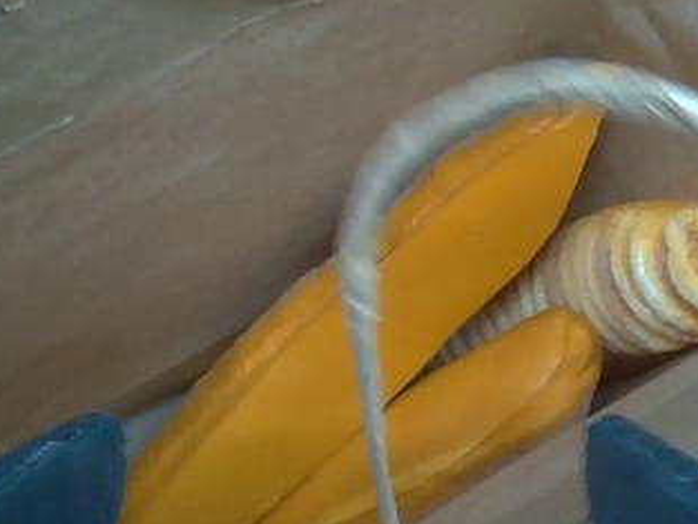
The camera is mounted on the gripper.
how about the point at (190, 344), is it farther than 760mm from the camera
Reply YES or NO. NO
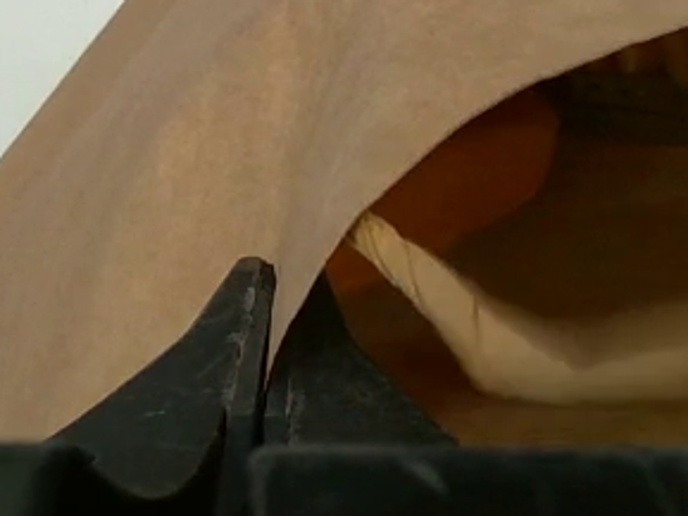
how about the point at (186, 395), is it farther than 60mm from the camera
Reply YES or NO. YES
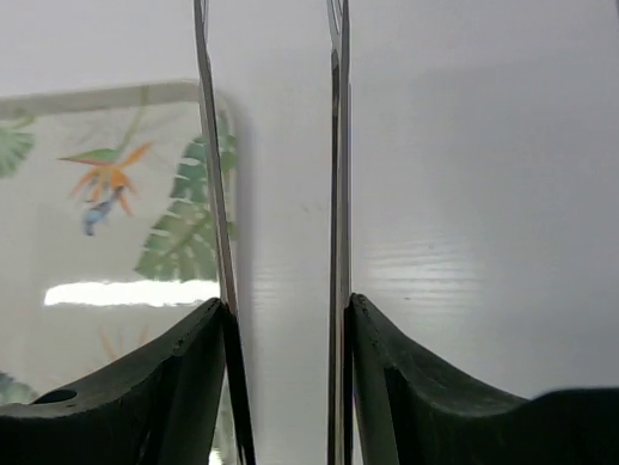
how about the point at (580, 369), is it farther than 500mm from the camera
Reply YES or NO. NO
